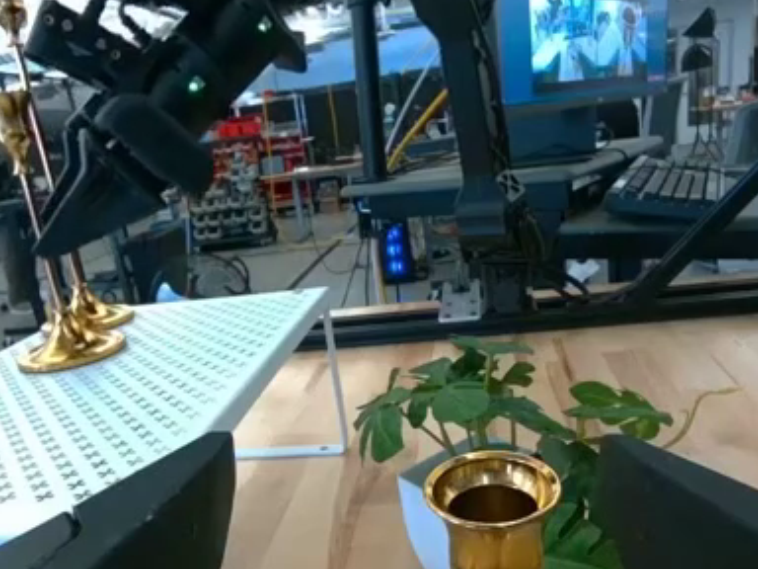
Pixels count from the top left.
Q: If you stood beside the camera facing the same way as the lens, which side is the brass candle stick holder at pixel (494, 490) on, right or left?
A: right
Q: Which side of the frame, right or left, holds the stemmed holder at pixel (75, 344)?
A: left
